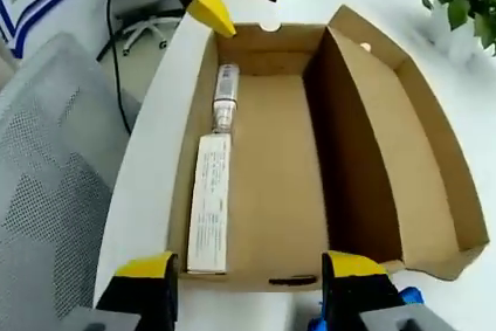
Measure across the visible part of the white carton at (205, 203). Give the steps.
Actual size ≈ 2.7 cm
Endpoints: (192, 203), (227, 204)
Size in the image = √((227 − 192)² + (204 − 203)²) = 35 px
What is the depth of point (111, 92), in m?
0.304
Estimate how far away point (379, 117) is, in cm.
20.6
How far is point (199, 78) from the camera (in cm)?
23.5
